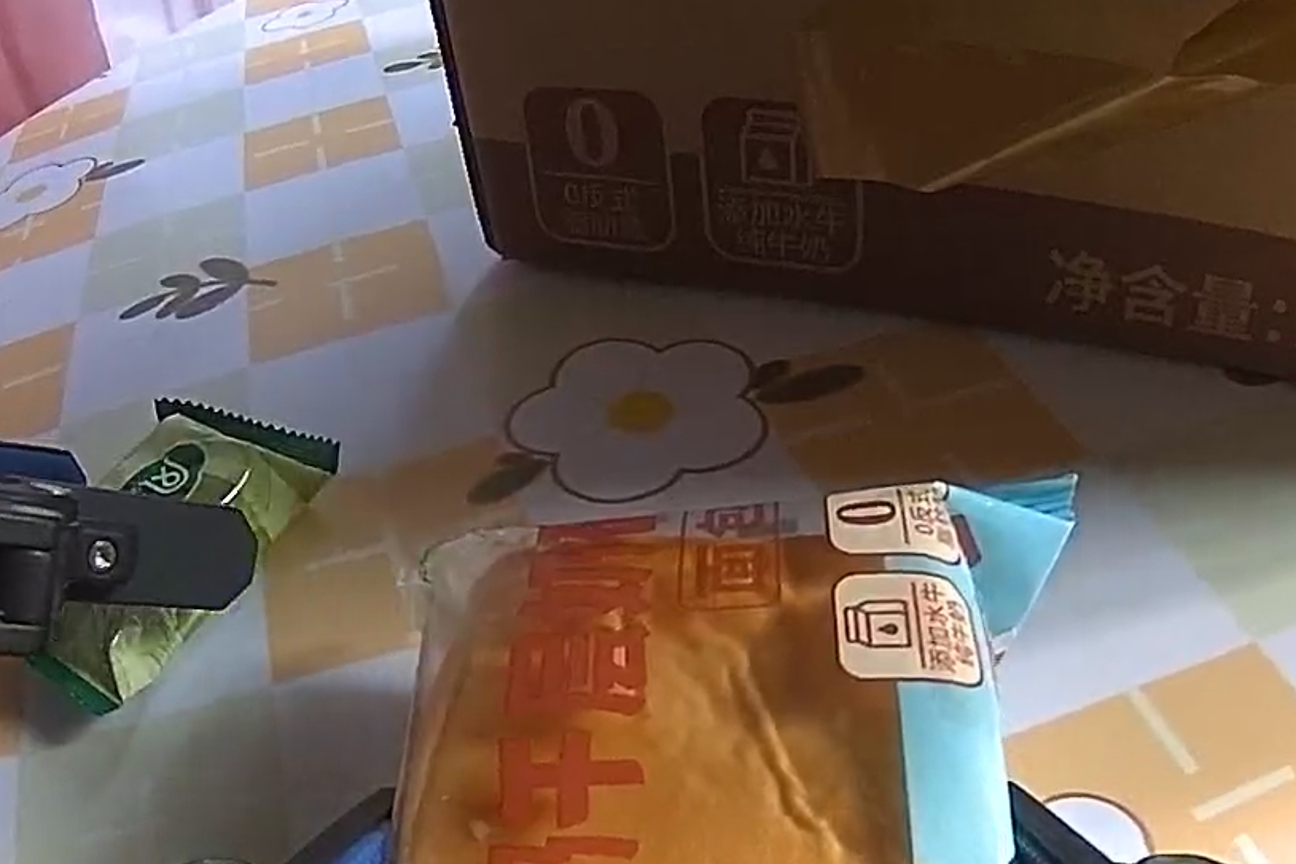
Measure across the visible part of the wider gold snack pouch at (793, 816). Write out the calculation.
True size: about 6.2 cm
Edges: (396, 822), (1008, 813)
Size in the image = sqrt((1008 - 396)^2 + (822 - 813)^2) = 612 px
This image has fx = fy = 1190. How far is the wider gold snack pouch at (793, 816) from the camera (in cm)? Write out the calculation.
Distance from the camera = focal length * true size / size in the image = 1190 * 6.2 / 612 = 12.1 cm
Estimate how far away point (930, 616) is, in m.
0.127
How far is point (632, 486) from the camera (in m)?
0.239
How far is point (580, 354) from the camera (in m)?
0.274
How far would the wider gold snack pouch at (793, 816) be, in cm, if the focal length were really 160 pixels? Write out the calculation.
Distance from the camera = focal length * true size / size in the image = 160 * 6.2 / 612 = 1.6 cm
